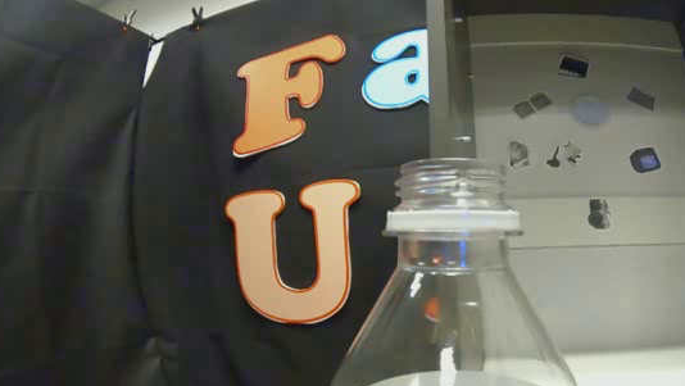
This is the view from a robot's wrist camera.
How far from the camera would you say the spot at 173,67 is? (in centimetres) 113.5 cm
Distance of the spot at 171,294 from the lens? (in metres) 0.929 m
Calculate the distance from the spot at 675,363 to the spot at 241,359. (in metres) 0.858 m
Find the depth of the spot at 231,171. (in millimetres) 957 mm
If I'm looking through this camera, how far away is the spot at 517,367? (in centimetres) 7.7 cm
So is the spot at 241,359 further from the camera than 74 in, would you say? No
